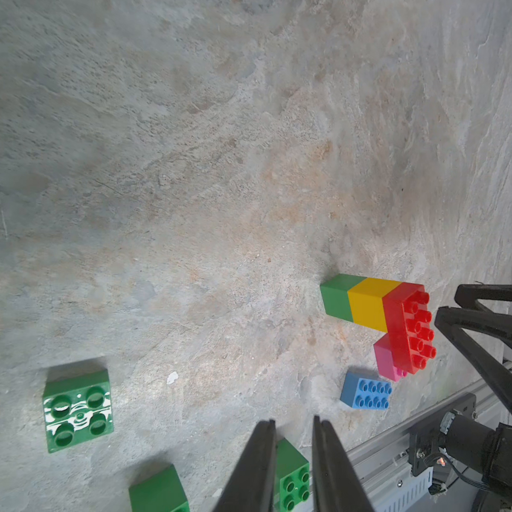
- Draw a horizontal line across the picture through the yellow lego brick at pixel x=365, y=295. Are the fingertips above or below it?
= below
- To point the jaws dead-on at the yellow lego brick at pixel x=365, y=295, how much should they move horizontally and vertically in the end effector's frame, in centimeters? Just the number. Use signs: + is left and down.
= (-6.2, 4.5)
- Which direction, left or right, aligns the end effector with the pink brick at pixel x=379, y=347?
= right
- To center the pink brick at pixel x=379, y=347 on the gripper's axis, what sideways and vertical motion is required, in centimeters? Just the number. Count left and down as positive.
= (-8.0, 9.4)
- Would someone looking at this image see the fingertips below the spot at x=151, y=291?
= yes
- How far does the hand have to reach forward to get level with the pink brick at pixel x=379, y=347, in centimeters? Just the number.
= 14.6
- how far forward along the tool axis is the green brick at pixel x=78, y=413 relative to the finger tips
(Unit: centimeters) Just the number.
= 5.2
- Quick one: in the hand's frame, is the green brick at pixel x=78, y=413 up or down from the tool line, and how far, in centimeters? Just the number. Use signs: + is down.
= 5.8
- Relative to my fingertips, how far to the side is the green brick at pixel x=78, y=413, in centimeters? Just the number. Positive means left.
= 12.7
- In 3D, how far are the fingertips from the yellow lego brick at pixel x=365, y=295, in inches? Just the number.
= 6.7
